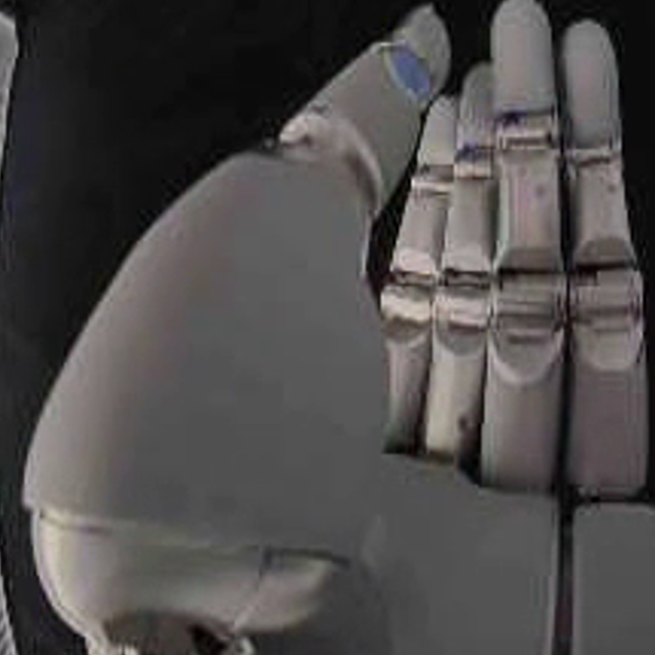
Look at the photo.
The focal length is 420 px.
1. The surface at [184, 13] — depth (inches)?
32.8 in
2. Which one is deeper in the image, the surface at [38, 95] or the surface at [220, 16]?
the surface at [38, 95]
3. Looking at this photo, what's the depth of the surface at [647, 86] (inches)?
15.8 in
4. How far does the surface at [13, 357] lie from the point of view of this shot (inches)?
47.1 in
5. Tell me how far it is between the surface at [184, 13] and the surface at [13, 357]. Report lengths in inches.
42.4 in
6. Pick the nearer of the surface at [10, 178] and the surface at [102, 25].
the surface at [102, 25]
